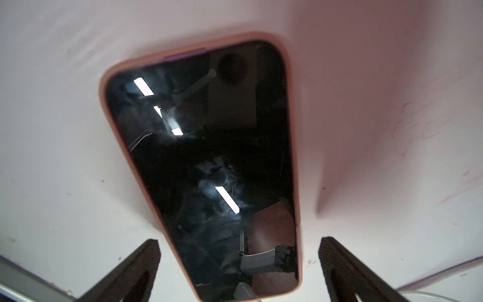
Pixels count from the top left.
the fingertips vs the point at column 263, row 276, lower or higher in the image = higher
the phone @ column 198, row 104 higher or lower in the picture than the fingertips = higher
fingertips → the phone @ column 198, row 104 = 2.9 inches
